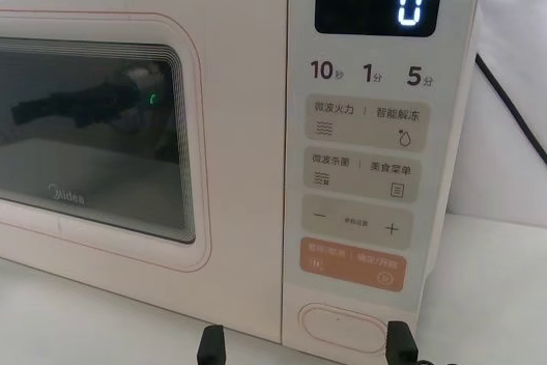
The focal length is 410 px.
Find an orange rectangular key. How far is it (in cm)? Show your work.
Position in the image: (356, 263)
Edge pixels: (301, 254), (406, 275)
Apparent span = sqrt((406 - 301)^2 + (275 - 254)^2) = 107 px
Actual span ≈ 5.8 cm
Distance = focal length * actual span / apparent span = 410 * 5.8 / 107 = 22.2 cm
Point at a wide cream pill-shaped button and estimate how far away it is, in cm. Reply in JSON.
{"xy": [341, 328], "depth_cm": 24.6}
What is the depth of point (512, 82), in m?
0.419
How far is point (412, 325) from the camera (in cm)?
22.7
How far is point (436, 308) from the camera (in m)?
0.333
